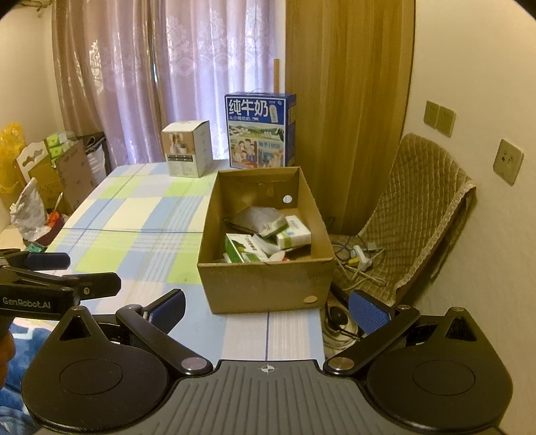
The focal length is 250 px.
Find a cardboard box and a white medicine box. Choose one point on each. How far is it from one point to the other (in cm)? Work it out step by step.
Cardboard box: pixel (264, 284), depth: about 39.7 cm
White medicine box: pixel (295, 232), depth: about 52.9 cm
Offset in the image plane: about 10.5 cm
Depth offset = 52.9 - 39.7 = 13.2 cm
Distance = sqrt(offset in the image plane^2 + depth offset^2) = sqrt(10.5^2 + 13.2^2) = 16.9 cm
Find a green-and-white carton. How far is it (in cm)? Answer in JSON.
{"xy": [242, 247], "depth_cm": 47.6}
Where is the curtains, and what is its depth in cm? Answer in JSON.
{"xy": [188, 77], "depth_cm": 144.8}
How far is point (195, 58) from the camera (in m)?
1.372
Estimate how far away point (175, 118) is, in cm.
159.1
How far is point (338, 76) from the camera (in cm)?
77.2
